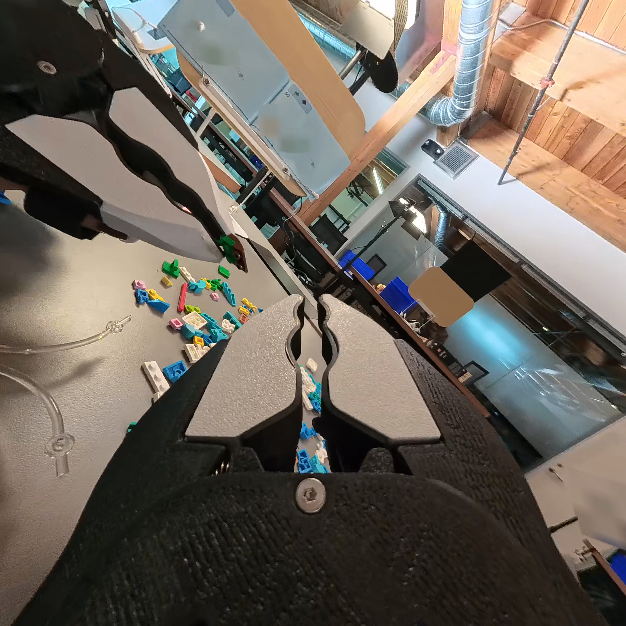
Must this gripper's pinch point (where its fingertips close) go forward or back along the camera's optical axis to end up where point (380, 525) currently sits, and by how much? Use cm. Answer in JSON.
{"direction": "back", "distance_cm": 9.8}

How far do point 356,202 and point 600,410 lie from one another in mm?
4005

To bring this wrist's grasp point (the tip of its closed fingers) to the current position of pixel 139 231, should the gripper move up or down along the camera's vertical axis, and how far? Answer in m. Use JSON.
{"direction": "up", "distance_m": 0.030}

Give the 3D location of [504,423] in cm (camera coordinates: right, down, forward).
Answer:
(237.1, 136.6, 325.1)

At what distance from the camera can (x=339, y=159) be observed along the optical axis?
57.8cm

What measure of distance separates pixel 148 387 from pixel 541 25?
12.819ft

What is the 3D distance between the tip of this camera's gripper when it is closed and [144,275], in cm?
17.8

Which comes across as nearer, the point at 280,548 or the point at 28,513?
the point at 280,548

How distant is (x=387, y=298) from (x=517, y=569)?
190.6 cm

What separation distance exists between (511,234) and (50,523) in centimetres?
431.3

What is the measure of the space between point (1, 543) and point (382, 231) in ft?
5.913

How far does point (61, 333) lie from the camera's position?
145 mm

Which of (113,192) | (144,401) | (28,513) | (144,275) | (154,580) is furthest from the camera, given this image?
(144,275)

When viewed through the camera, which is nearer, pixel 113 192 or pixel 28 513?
pixel 28 513

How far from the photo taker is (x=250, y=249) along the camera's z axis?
574mm

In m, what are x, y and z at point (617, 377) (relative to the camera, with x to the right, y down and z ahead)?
(3.366, 0.715, 2.902)

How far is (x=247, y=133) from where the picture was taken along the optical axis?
0.500 m

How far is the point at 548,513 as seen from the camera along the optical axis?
296.6 cm

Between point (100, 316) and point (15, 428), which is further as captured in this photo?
point (100, 316)

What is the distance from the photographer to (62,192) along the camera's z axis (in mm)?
110

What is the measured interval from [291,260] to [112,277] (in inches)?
119.32

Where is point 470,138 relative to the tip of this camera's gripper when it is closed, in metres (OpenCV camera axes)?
(2.137, -2.367, 3.425)

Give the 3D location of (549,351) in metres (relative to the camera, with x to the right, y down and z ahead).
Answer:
(2.841, 0.460, 3.155)

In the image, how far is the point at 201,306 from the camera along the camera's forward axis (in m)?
0.270

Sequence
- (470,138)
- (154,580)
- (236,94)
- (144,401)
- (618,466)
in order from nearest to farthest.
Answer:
(154,580), (144,401), (236,94), (618,466), (470,138)

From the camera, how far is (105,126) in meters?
0.130

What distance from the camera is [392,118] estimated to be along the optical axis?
2731 mm
